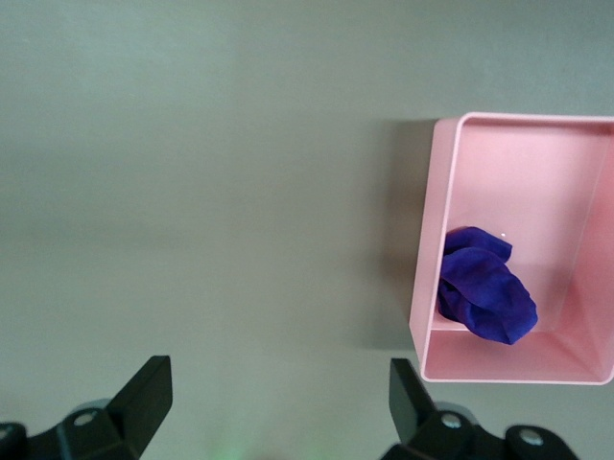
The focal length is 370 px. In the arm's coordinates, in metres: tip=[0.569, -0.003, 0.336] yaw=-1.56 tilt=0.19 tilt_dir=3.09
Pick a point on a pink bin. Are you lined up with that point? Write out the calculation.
Pink bin: pixel (525, 177)
Where the gripper would land: (301, 200)
Gap right in the picture ≈ 0.289 m
Gap up in the picture ≈ 0.027 m
Picture right, in the arm's axes = (cos(yaw), sin(yaw)) = (cos(-1.56), sin(-1.56)) = (0.011, -1.000)
Picture up, in the arm's axes = (-sin(yaw), cos(yaw)) = (1.000, 0.011)
Move = gap right · picture right + gap up · picture up = 0.289 · (0.011, -1.000) + 0.027 · (1.000, 0.011) = (0.030, -0.289) m
Goal = tip + move = (0.569, -0.003) + (0.030, -0.289) = (0.599, -0.292) m
Distance to move = √(0.030² + (-0.289)²) = 0.291 m
Lined up (within 0.02 m)? 0.291 ≥ 0.02, so no
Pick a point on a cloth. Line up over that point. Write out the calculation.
Cloth: pixel (481, 296)
Where the gripper would land: (301, 200)
Gap right in the picture ≈ 0.232 m
Gap up in the picture ≈ -0.120 m
Picture right, in the arm's axes = (cos(yaw), sin(yaw)) = (cos(-1.56), sin(-1.56)) = (0.011, -1.000)
Picture up, in the arm's axes = (-sin(yaw), cos(yaw)) = (1.000, 0.011)
Move = gap right · picture right + gap up · picture up = 0.232 · (0.011, -1.000) + (-0.120) · (1.000, 0.011) = (-0.117, -0.233) m
Goal = tip + move = (0.569, -0.003) + (-0.117, -0.233) = (0.452, -0.236) m
Distance to move = √((-0.117)² + (-0.233)²) = 0.261 m
Lined up already (within 0.02 m)? 0.261 ≥ 0.02, so no
